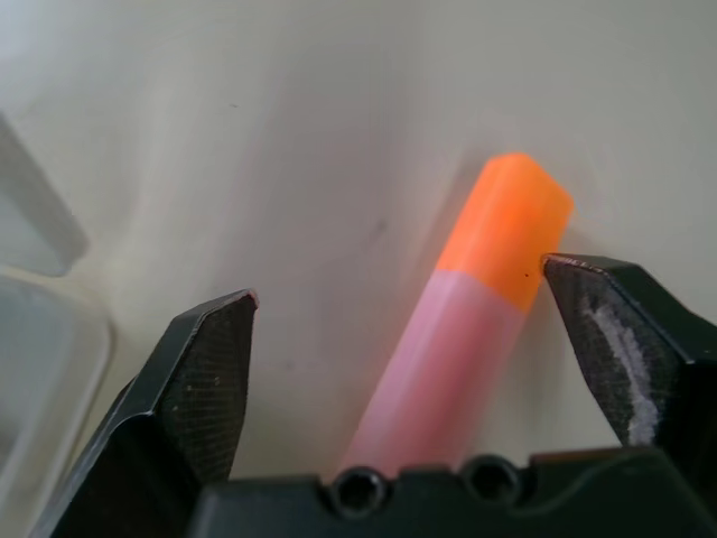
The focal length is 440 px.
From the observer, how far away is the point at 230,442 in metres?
0.080

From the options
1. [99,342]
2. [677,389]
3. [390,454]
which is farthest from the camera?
[99,342]

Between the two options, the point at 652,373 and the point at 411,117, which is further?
the point at 411,117

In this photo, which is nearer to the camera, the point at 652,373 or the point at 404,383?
the point at 652,373

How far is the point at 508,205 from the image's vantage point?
106 millimetres

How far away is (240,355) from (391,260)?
0.158ft

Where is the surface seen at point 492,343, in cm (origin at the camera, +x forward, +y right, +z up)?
(9.9, 3.2, -1.7)

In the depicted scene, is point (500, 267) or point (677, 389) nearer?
point (677, 389)

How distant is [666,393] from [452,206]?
72 millimetres

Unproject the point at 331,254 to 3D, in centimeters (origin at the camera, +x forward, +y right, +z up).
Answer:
(11.9, -0.6, 0.4)

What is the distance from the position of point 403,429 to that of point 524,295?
4.2 centimetres

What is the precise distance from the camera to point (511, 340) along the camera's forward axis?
0.340 ft

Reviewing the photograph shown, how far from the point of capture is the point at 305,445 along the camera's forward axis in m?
0.103

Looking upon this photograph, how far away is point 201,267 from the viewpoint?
0.391 ft

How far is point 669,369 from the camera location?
0.200ft

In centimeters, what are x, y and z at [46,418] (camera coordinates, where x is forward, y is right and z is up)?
(10.3, -7.3, -3.6)

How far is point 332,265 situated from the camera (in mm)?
118

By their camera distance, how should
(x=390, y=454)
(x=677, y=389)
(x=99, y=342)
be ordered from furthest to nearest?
1. (x=99, y=342)
2. (x=390, y=454)
3. (x=677, y=389)

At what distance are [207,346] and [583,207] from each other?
102 millimetres

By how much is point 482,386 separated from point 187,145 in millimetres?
106

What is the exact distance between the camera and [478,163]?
125mm

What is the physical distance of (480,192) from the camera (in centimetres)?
11.3
